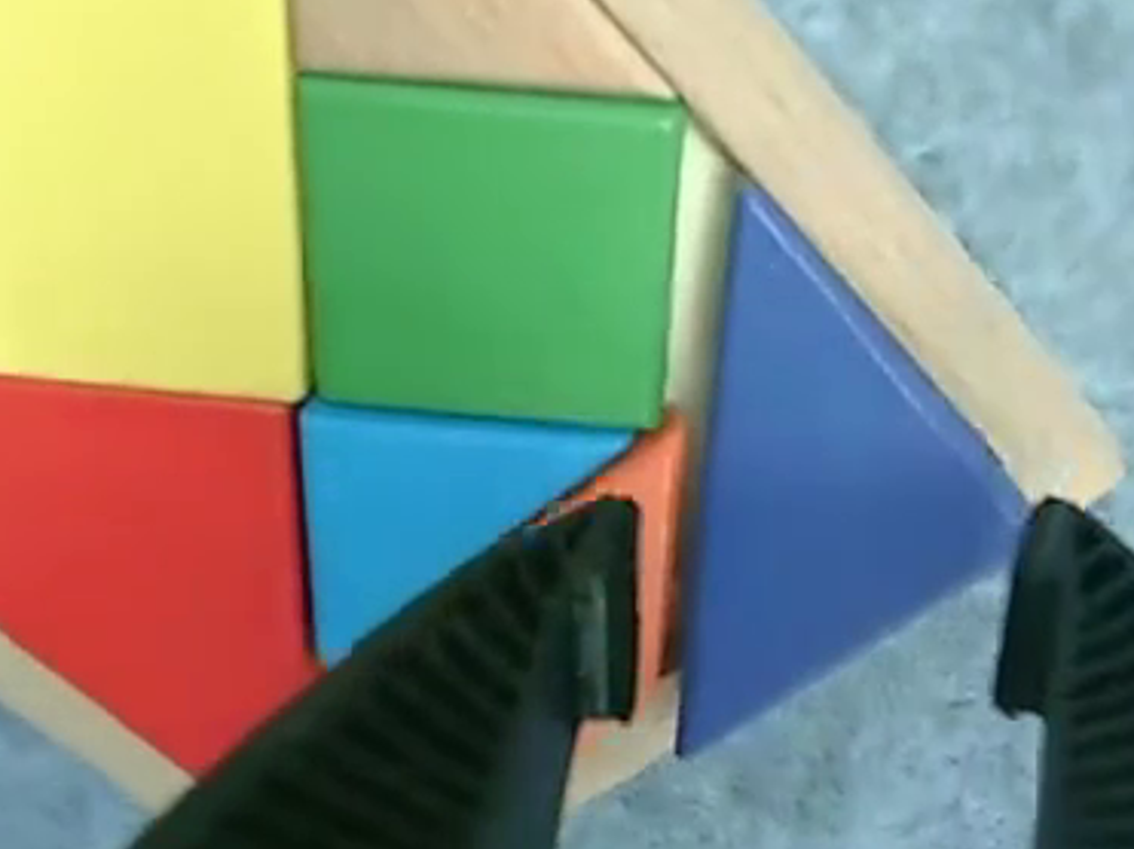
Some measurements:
### If the photo is cropped starting at the lower edge, would the blue triangle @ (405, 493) be removed before the green square?
A) yes B) no
A

### If y grows downward from the top of the photo, does the green square have a bigger y than the blue triangle?
A) no B) yes
A

